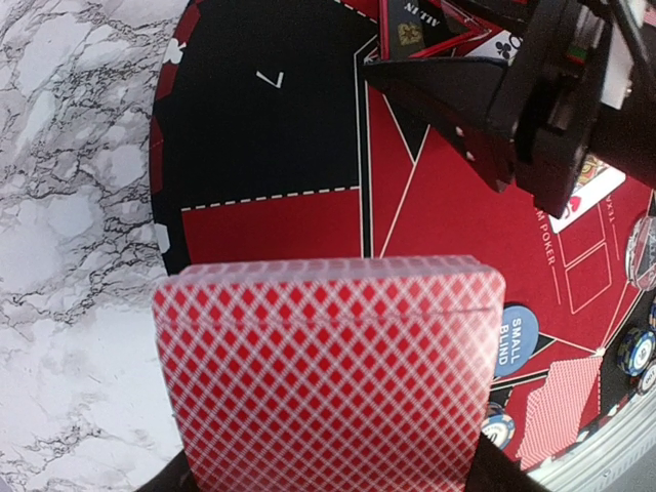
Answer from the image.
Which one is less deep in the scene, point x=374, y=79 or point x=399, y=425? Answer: Point x=399, y=425.
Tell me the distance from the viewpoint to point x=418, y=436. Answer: 6.2 centimetres.
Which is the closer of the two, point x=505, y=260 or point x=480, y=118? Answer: Point x=480, y=118.
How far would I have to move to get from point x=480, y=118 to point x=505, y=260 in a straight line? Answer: 12.1 centimetres.
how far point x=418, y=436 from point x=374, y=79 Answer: 13.6 centimetres.
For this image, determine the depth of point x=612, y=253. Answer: 19.7 centimetres.
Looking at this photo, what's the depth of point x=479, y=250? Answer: 18.1 centimetres.
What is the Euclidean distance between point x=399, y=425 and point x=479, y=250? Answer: 14.2 centimetres.
